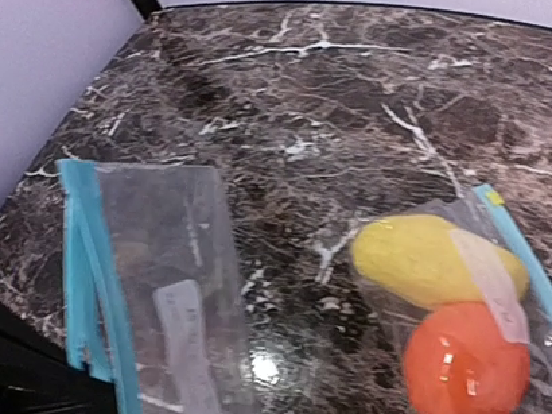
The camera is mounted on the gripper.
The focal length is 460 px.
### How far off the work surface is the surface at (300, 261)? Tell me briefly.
Its height is 0 cm.

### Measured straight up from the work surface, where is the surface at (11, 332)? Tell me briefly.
It's 20 cm up.

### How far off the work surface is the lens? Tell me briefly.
The camera is at 31 cm.

